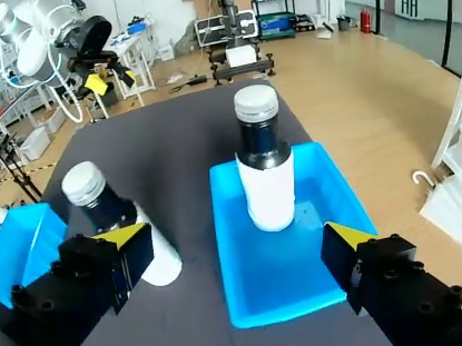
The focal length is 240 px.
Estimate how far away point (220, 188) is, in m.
0.335
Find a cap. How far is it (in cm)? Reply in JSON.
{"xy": [256, 100], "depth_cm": 21.0}
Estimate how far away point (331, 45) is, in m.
3.087
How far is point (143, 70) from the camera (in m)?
2.687
